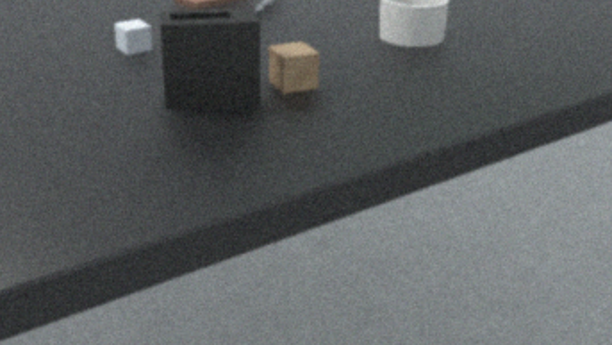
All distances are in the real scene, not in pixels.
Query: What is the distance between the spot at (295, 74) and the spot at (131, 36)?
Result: 0.174 m
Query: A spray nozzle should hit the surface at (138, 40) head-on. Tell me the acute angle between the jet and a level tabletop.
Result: 0°
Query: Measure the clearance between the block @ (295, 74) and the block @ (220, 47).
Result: 0.015 m
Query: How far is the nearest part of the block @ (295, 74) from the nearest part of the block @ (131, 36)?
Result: 0.135 m
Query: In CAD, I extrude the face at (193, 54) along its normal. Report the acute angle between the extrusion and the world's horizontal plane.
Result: 0°
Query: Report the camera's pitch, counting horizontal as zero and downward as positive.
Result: 28°
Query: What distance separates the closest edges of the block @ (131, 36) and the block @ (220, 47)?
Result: 0.098 m
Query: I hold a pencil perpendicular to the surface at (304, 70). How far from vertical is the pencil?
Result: 90°
